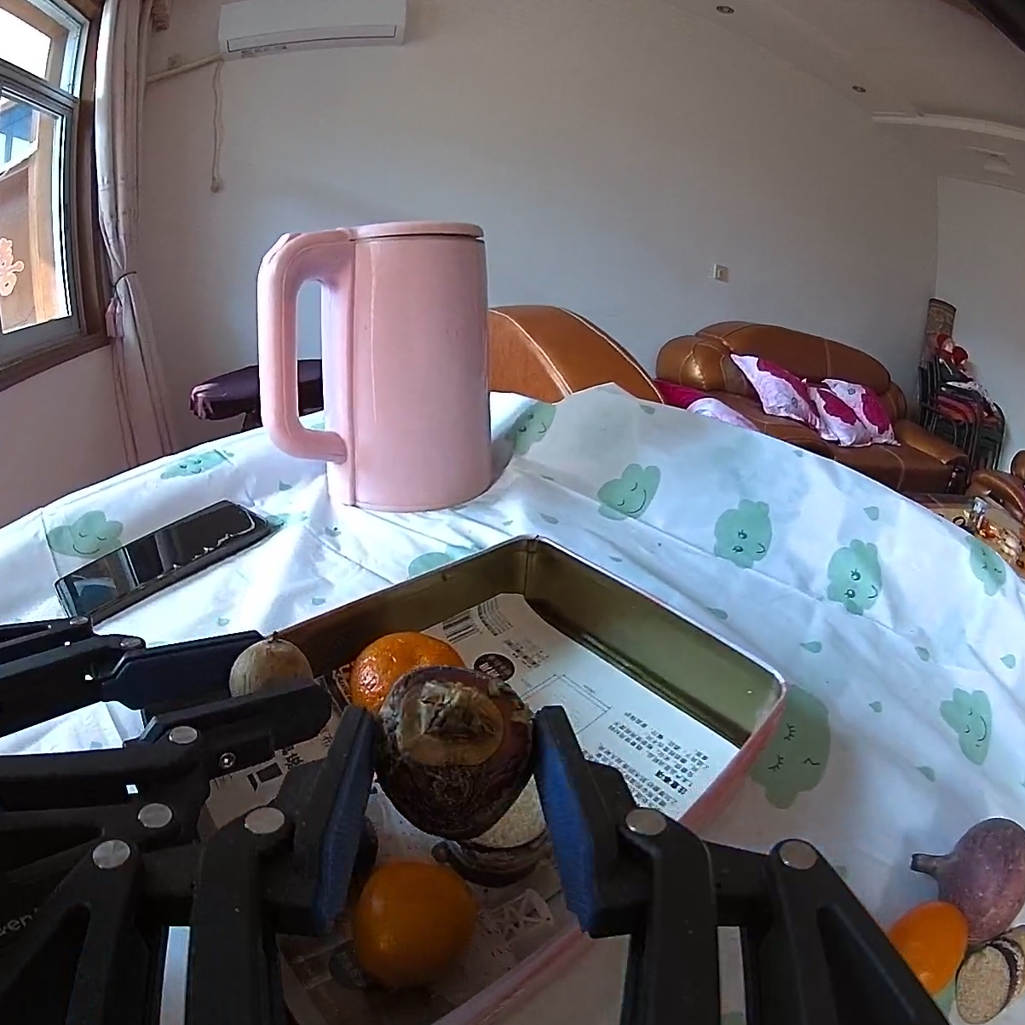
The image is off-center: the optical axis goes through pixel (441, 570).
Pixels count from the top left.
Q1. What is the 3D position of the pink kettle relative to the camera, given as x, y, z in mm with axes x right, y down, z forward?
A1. -34, -106, 365

